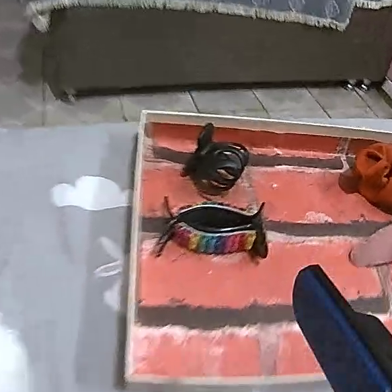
(1) Guess how far the white-rimmed tray at (136,239) is from the lens. Answer in a sentence.
Solution: In camera coordinates, the white-rimmed tray at (136,239) has a depth of 11.0 inches.
(2) does the spot at pixel (52,86) sit further than 130 inches away from the lens
(Y/N)
Solution: N
(3) Is the spot at pixel (246,256) or is the spot at pixel (31,51) the farther one from the camera? Answer in a sentence.
Solution: Given the spot at pixel (246,256) and the spot at pixel (31,51), the farther one from the lens is the spot at pixel (31,51).
(4) Given the spot at pixel (43,342) and the spot at pixel (31,50), return the one farther from the camera. Answer in a sentence.
Solution: When the spot at pixel (43,342) and the spot at pixel (31,50) are compared by camera distance, the farther is the spot at pixel (31,50).
(5) depth check: the spot at pixel (206,274) beyond the spot at pixel (322,60)? (Y/N)
Solution: N
(6) Taking depth into account, what's the distance between the white-rimmed tray at (136,239) and the spot at pixel (43,342)? Answer in a sentence.
Solution: Between the white-rimmed tray at (136,239) and the spot at pixel (43,342), the distance is 3.7 inches.
